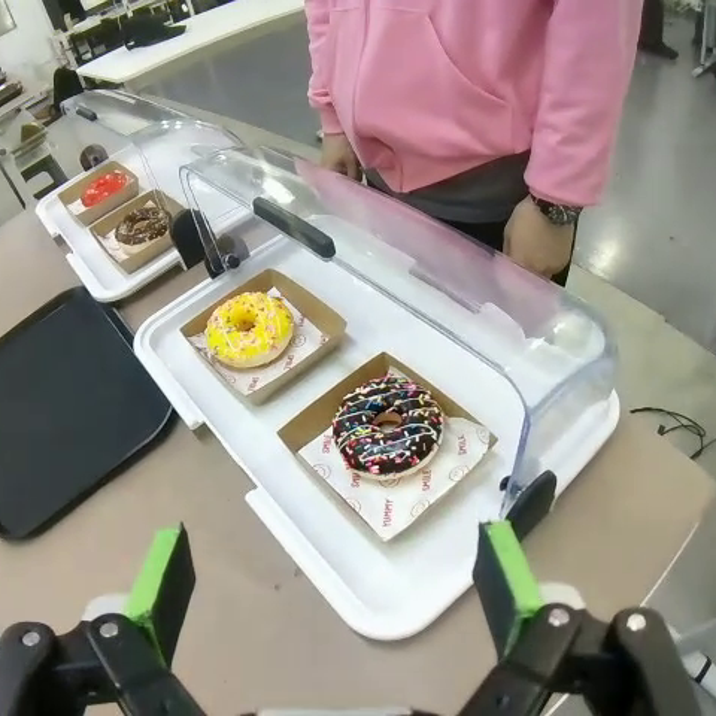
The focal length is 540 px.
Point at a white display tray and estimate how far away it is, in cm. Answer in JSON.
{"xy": [390, 588], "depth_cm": 38.5}
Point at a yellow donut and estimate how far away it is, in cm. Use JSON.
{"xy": [249, 328], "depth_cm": 57.8}
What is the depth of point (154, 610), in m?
0.098
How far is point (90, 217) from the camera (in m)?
0.836
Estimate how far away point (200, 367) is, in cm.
57.2
